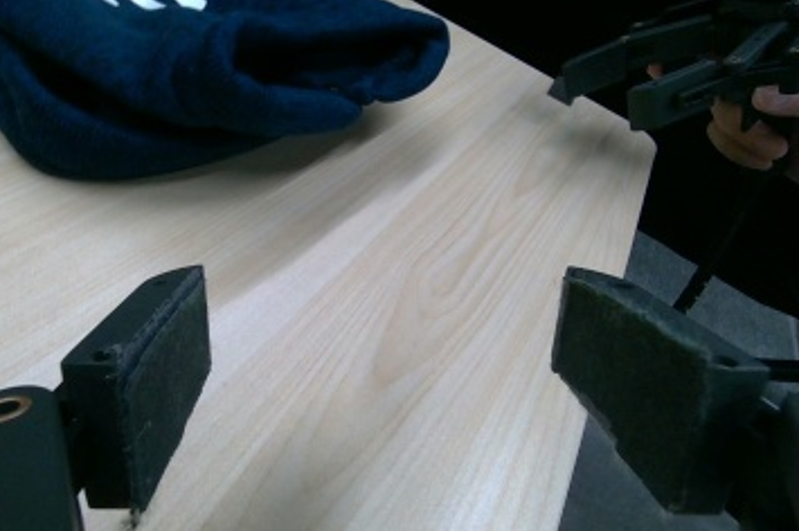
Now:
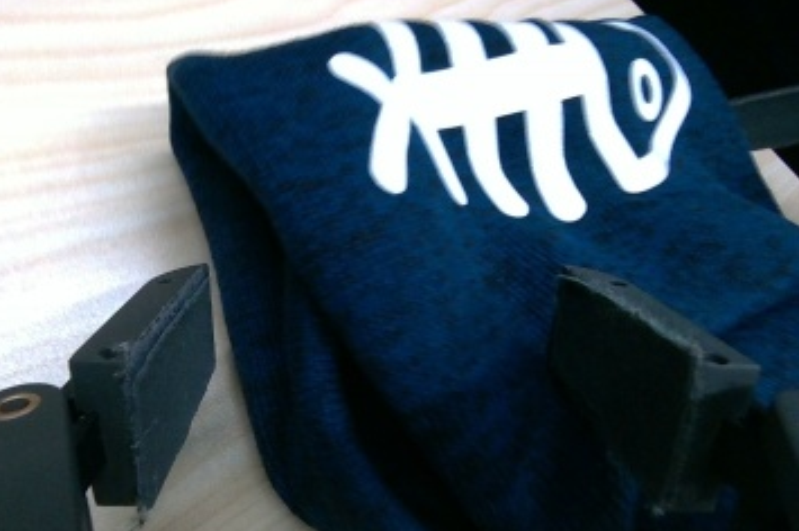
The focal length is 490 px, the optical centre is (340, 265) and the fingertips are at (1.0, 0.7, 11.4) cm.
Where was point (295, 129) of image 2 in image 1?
out of view
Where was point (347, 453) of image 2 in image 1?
[54, 108]
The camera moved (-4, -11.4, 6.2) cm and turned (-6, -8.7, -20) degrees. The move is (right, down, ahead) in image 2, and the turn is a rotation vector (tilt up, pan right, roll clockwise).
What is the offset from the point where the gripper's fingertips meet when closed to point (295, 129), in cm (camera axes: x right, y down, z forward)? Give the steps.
Match in image 1: out of view, so can't triangulate
Depth ≈ 10.6 cm
Right of the camera = (x - centre x) * depth / focal length = (295 - 340) * 10.6 / 490 = -1.0 cm
Down from the camera = (y - centre y) * depth / focal length = (129 - 265) * 10.6 / 490 = -2.9 cm
From the fingertips = (right, down, depth) - fingertips = (-1.0, -2.9, 10.6) - (1.0, 0.7, 11.4) = (-2.0, -3.6, -0.8) cm
Between the fingers? no
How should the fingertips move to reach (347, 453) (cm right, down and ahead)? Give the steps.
Match in image 1: (54, 108)
Lens distortion: small
With the camera's turn undone = (54, 108) rotated by (6, 8.7, 20) degrees = (210, -13)
Shift in y = -13 - 453 = -466 px
Pixels from centre = -13 - 265 = -278 px
Depth = (focal length * move down - pixels from centre * move ahead) / shift = (490 * (-11.4) - (-278) * 6.2) / (-466) = (-5586 - (-1723.6)) / (-466) = -3862.4 / (-466) = 8.3 cm
Right of the camera = (x - centre x) * depth / focal length = (347 - 340) * 8.3 / 490 = 0.1 cm
Down from the camera = (y - centre y) * depth / focal length = (453 - 265) * 8.3 / 490 = 3.2 cm
From the fingertips = (right, down, depth) - fingertips = (0.1, 3.2, 8.3) - (1.0, 0.7, 11.4) = (-0.9, 2.5, -3.1) cm
Between the fingers? maybe
